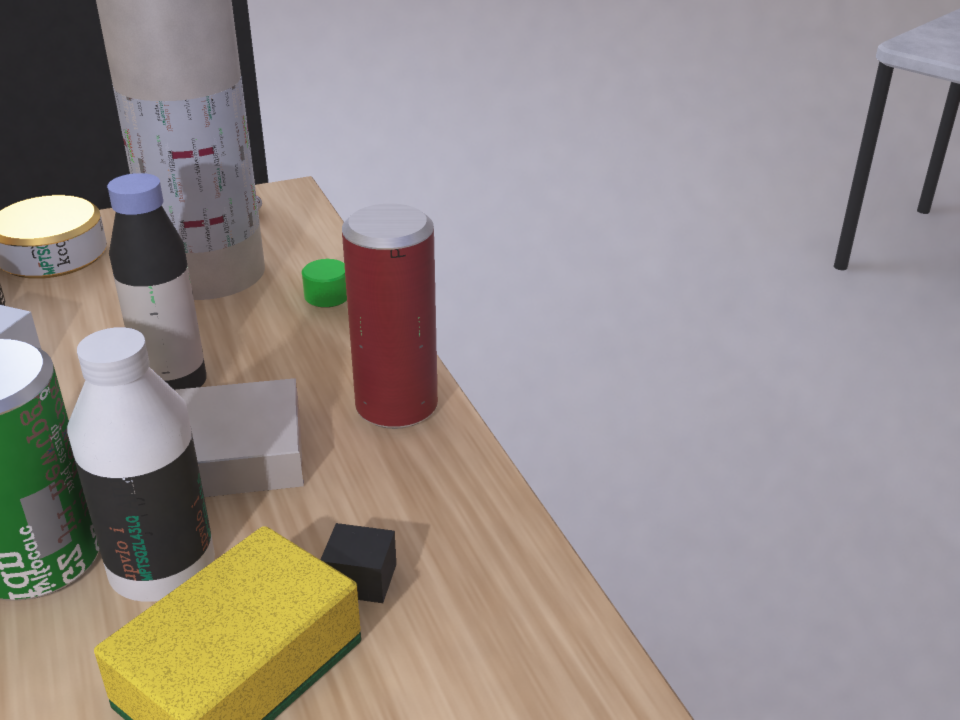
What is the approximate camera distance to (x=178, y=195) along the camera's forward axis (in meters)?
0.732

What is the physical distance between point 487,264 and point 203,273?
1412 millimetres

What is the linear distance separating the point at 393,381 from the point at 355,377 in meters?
0.030

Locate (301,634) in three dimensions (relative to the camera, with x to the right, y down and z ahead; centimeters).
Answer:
(-8.0, 12.3, 46.3)

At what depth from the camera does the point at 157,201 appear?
0.614 meters

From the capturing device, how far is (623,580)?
141.3 centimetres

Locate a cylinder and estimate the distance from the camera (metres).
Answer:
(324, 283), 0.759 metres

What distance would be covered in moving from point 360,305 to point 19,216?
375 millimetres

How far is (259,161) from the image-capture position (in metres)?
1.234

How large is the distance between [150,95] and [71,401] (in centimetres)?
21.0

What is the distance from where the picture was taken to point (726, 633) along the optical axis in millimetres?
1336

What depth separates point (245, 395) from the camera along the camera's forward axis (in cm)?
63.3

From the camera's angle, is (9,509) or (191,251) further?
(191,251)

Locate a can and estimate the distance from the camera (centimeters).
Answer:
(392, 313), 59.8 centimeters

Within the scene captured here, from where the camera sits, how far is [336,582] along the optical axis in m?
0.485

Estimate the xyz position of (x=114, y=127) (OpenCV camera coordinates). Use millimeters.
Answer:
(-406, -258, 1146)

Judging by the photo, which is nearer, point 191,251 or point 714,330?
point 191,251

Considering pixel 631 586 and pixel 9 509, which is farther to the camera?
pixel 631 586

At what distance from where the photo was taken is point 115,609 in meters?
0.525
